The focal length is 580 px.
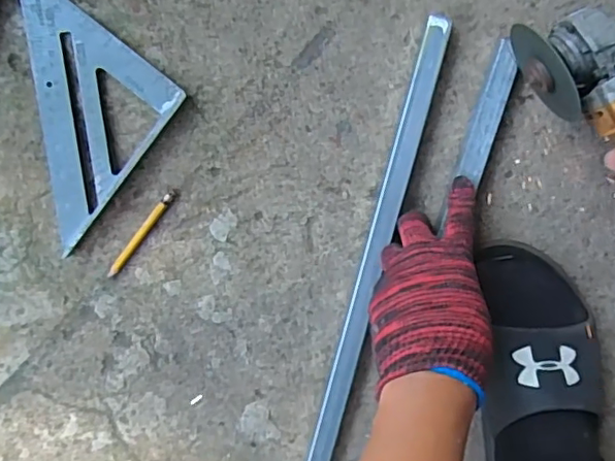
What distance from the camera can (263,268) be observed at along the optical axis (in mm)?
527

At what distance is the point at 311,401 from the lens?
0.552 meters

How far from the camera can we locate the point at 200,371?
0.546 m

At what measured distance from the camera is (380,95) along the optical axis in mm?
496

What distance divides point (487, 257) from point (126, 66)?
0.347 metres

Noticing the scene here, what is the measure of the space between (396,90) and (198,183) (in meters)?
0.191

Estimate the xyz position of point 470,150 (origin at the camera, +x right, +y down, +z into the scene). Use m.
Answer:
(0.137, -0.068, 0.486)

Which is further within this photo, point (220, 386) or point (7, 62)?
point (220, 386)

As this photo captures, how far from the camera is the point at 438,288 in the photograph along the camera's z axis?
43.1cm

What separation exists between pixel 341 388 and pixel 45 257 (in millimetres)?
291

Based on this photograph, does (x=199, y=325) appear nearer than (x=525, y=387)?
No

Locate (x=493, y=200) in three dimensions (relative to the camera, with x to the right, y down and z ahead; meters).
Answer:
(0.165, -0.027, 0.513)

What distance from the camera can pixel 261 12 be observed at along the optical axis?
48.2cm

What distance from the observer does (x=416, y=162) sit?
0.506 m

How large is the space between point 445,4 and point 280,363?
0.350 metres

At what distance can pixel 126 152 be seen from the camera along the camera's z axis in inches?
19.77

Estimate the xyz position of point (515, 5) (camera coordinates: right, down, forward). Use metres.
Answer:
(0.175, -0.190, 0.481)

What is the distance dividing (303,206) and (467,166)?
0.145 metres

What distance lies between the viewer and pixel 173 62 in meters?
0.489

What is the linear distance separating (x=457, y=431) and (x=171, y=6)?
39.4cm
